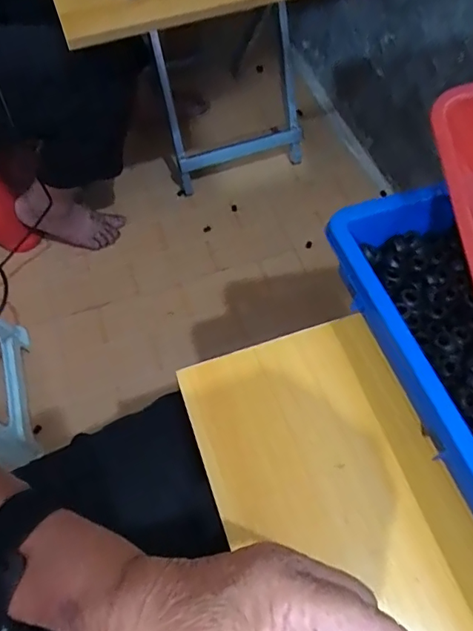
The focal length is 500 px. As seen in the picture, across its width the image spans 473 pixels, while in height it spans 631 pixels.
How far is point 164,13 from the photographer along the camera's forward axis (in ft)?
2.054

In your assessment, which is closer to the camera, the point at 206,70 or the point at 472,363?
the point at 472,363

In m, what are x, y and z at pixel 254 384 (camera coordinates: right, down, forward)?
(0.013, 0.051, 0.389)

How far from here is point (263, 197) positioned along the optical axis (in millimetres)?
1131

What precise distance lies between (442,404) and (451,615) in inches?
4.99

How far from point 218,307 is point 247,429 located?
2.085ft

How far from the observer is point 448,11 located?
81.1 centimetres

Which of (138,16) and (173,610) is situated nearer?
(173,610)

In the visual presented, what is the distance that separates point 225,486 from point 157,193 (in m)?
0.852

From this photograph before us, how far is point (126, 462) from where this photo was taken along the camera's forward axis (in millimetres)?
414

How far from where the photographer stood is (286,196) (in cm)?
113.4

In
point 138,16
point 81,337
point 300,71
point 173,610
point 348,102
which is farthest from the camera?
point 300,71

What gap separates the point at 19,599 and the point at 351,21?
1.204 metres

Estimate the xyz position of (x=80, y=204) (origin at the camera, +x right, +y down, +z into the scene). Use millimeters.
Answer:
(-319, -228, 991)

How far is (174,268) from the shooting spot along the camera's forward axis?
1.034m

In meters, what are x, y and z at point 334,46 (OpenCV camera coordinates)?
(0.236, -0.649, 1.175)

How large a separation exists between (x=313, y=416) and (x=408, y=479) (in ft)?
0.248

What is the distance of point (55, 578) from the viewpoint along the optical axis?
0.242 meters

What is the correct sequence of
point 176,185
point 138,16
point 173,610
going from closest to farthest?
point 173,610 → point 138,16 → point 176,185

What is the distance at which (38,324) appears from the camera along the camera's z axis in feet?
3.142

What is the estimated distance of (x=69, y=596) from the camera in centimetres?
24.0

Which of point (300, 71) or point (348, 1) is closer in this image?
point (348, 1)

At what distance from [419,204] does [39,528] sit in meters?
0.348
